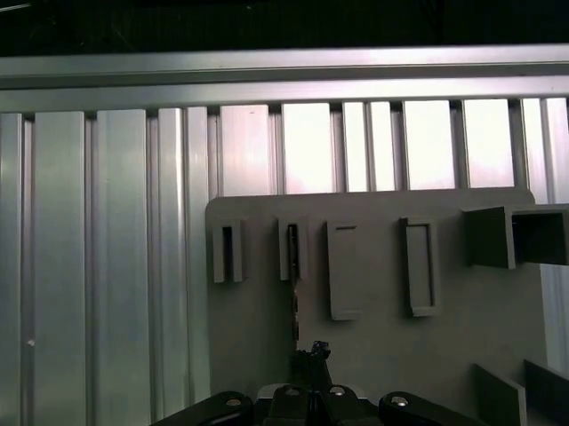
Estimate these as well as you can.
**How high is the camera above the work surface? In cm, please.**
22.4

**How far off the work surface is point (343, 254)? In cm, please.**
1.5

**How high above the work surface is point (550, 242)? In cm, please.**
3.3

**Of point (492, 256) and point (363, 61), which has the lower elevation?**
point (363, 61)

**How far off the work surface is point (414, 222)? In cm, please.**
1.7

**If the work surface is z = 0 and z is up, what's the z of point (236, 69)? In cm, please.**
0.0

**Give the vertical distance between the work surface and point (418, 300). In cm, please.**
1.6

